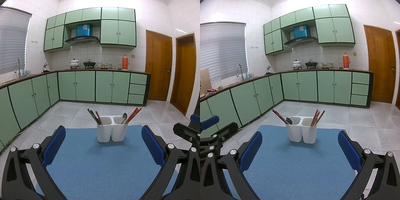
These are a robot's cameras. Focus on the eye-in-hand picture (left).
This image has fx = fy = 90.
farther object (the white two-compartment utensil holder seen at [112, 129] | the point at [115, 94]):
the point at [115, 94]
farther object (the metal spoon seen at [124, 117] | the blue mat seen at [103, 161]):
the metal spoon
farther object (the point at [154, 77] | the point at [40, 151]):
the point at [154, 77]
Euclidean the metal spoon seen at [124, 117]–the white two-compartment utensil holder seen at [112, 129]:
0.09 meters
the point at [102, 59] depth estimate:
2.31 meters
